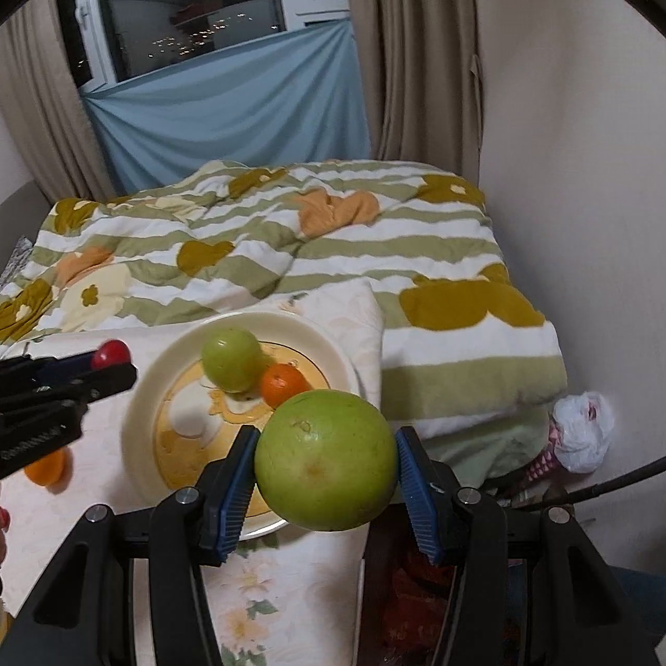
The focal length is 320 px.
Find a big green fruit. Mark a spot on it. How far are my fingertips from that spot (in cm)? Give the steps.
Where the fingertips would meet: at (328, 442), depth ≈ 12.9 cm
Big green fruit: at (325, 453), depth ≈ 9.0 cm
Forward = object depth - fingertip depth = 9.0 - 12.9 = -3.9 cm
Right of the fingertips ≈ -0.1 cm
Down from the fingertips ≈ -0.8 cm
Straight-line distance = √(forward² + right² + down²) = √((-3.9)² + (-0.1)² + (-0.8)²) = 4.0 cm
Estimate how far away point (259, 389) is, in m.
0.27
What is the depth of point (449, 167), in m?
1.09
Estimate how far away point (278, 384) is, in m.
0.24
